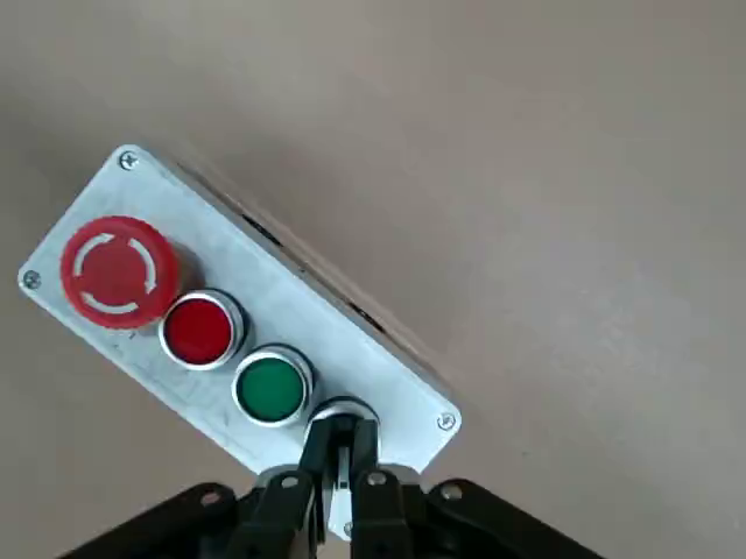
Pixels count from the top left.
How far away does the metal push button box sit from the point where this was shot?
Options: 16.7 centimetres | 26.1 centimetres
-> 16.7 centimetres
